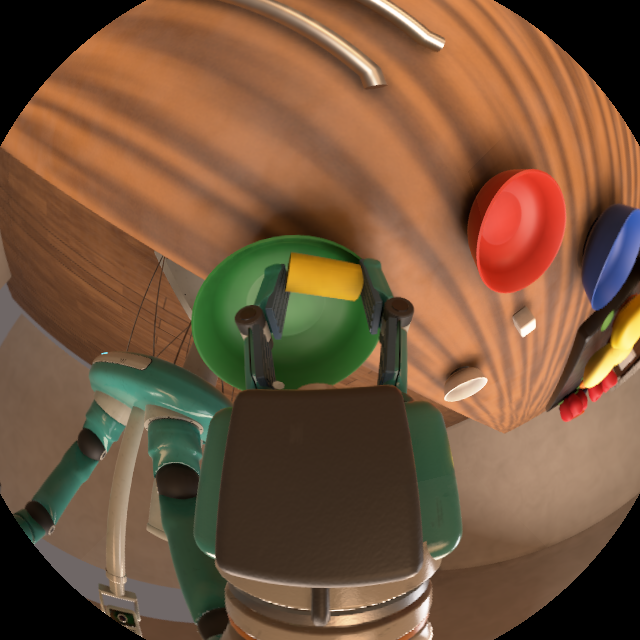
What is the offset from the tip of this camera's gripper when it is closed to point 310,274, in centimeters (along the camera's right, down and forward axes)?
(-0.8, -0.5, -1.4)

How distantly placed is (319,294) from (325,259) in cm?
2.1

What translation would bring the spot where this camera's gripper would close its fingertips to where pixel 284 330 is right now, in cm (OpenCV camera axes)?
(-3.7, 3.0, 8.1)

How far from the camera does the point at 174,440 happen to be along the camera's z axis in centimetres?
34.3

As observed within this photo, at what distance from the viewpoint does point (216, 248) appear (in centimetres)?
17.3

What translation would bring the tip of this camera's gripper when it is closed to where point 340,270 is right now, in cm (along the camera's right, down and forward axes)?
(1.0, -0.9, -1.0)

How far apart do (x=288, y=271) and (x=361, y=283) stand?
4.3 centimetres

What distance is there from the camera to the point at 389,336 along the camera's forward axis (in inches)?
3.49

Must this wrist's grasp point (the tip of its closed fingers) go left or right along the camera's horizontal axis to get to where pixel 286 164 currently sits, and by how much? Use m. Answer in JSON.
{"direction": "left", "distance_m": 0.026}

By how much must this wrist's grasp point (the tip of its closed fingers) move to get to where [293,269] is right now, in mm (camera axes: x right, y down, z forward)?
(-17, -8, -17)

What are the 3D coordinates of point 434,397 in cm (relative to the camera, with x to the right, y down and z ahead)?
(24.8, 16.8, 41.1)

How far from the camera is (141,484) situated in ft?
5.97

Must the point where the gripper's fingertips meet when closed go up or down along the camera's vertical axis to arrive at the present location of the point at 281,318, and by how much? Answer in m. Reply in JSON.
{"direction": "down", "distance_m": 0.019}

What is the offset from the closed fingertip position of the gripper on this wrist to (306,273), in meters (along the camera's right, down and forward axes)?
(-0.010, -0.006, -0.015)

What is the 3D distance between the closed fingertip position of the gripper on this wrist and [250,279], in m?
0.07

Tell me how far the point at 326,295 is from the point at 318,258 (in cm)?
2.3

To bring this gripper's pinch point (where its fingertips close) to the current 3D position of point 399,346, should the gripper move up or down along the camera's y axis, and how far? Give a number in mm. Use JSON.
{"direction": "down", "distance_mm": 31}

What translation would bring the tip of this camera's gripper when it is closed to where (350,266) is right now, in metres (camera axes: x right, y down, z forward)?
(0.016, -0.012, -0.006)

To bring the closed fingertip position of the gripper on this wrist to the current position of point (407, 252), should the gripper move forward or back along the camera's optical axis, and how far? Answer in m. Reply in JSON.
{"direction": "forward", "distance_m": 0.043}

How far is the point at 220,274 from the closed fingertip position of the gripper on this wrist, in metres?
0.07
